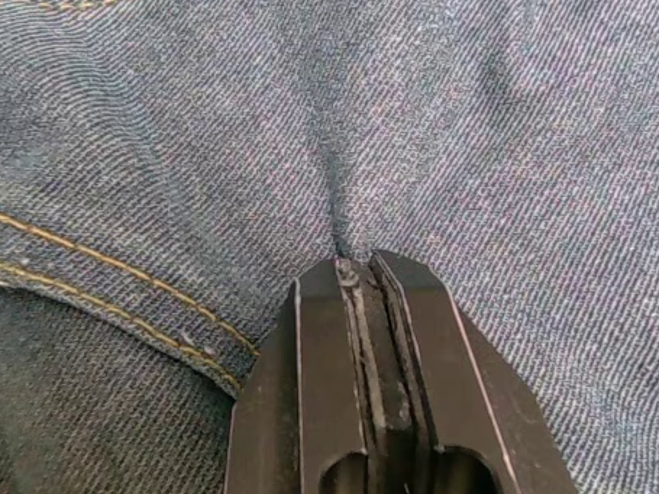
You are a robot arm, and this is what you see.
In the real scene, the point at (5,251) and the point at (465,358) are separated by 0.070 m, point to point.
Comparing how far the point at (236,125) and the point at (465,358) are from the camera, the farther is the point at (236,125).
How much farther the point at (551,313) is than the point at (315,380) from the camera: 0.033 m.
